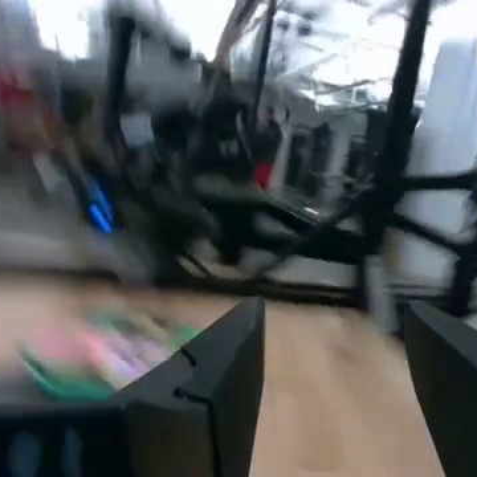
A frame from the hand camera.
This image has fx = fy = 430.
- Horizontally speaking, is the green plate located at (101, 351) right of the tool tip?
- no
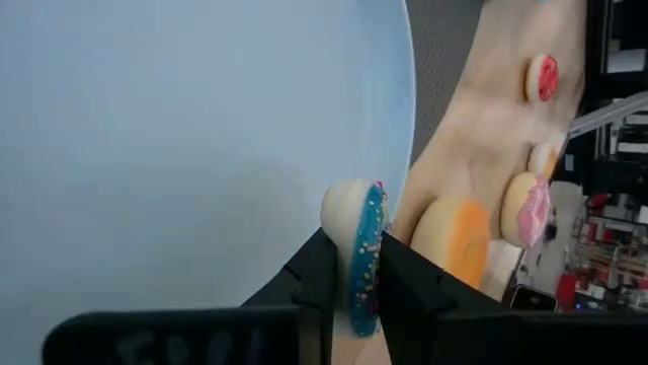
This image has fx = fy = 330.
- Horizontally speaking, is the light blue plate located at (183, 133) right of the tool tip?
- no
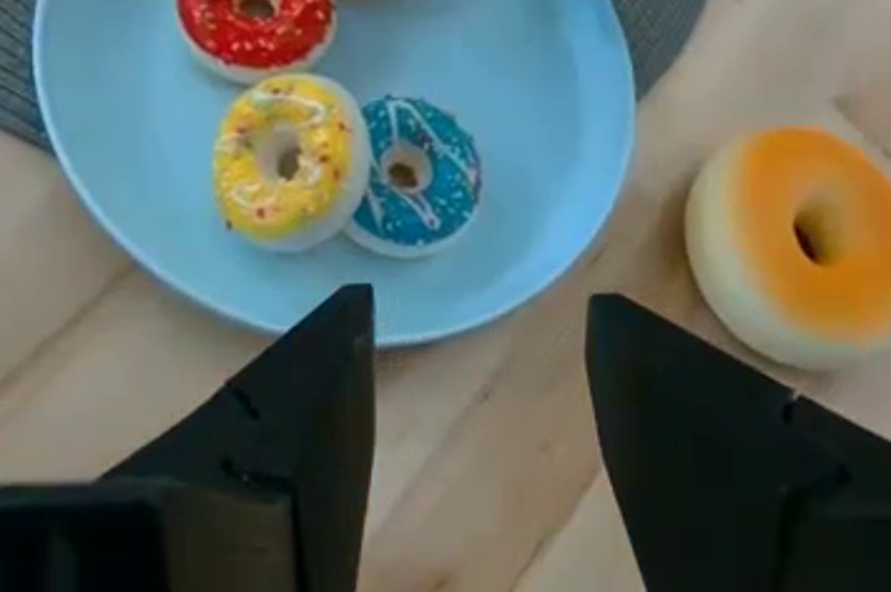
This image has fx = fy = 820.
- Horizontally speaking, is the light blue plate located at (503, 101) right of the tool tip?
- yes
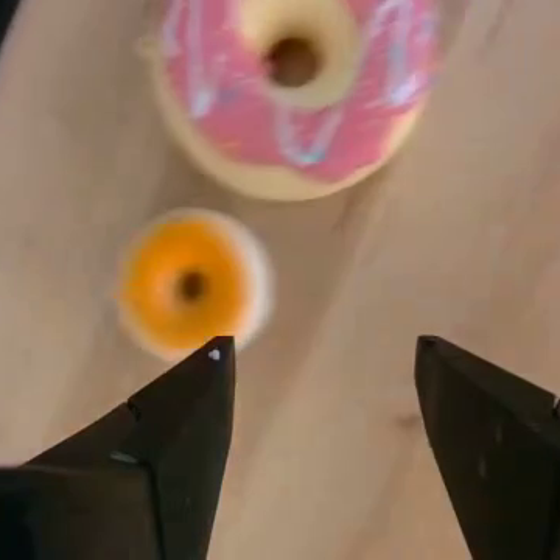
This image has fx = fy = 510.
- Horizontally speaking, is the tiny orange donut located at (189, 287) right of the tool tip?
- no
